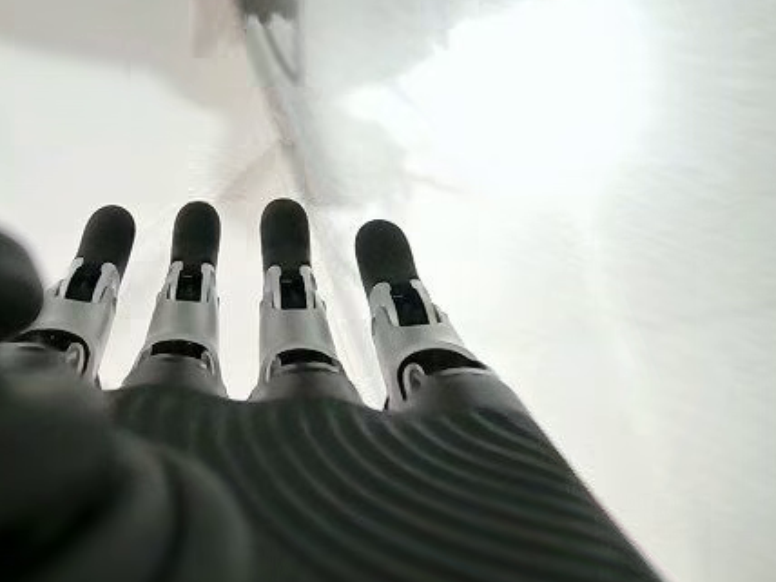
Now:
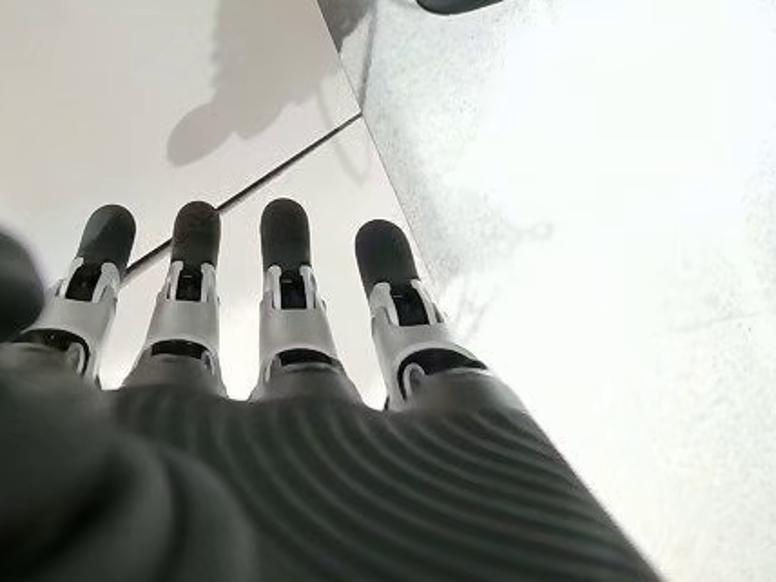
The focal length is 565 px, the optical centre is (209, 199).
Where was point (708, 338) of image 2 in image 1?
[560, 362]
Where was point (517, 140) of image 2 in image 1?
[419, 183]
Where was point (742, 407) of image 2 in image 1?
[583, 421]
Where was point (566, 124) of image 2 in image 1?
[460, 172]
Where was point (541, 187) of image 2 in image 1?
[435, 226]
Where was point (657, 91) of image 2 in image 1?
[536, 151]
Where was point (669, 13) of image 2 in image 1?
[552, 85]
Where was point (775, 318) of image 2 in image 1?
[614, 349]
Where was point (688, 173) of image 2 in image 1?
[555, 223]
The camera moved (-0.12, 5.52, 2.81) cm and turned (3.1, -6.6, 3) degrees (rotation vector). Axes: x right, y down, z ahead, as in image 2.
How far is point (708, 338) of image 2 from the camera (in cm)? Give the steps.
Same point in image 1: (560, 362)
Lens distortion: too large to triangulate
Depth ≈ 50.5 cm
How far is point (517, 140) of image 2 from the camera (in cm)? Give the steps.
Same point in image 1: (419, 183)
Lens distortion: small
Corrected for the turn = (419, 183) rotated by (-3.1, 6.6, -3) degrees = (496, 200)
Parallax in y = 200 - 140 = 60 px
Pixels from centre = 200 - 199 = 1 px
Depth = (focal length * move down - pixels from centre * move ahead) / parallax = (565 * 5.52 - 1 * 2.81) / 60 = (3118.8 - 2.81) / 60 = 3115.99 / 60 = 51.9 cm
